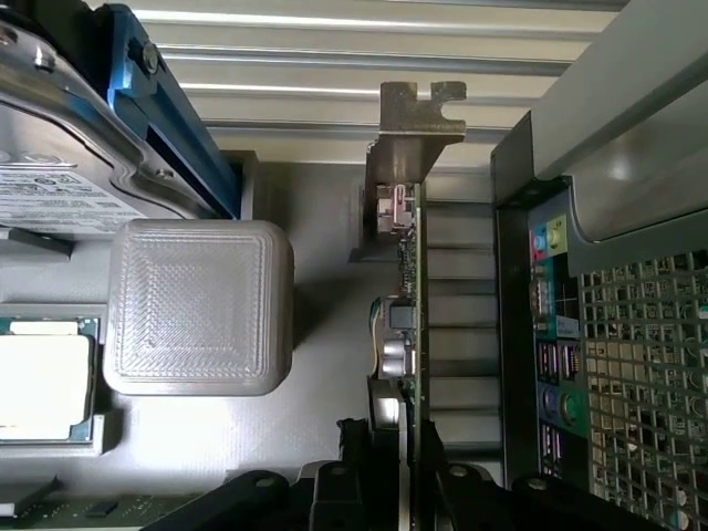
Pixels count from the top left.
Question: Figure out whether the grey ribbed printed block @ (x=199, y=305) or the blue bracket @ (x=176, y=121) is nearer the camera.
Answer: the grey ribbed printed block

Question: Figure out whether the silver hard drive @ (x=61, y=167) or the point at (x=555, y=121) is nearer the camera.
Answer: the silver hard drive @ (x=61, y=167)

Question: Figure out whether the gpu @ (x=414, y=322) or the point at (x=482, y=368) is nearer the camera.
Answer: the gpu @ (x=414, y=322)

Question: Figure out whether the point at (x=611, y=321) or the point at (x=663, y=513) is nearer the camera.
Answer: the point at (x=663, y=513)

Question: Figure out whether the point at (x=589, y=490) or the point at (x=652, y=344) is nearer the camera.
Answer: the point at (x=652, y=344)

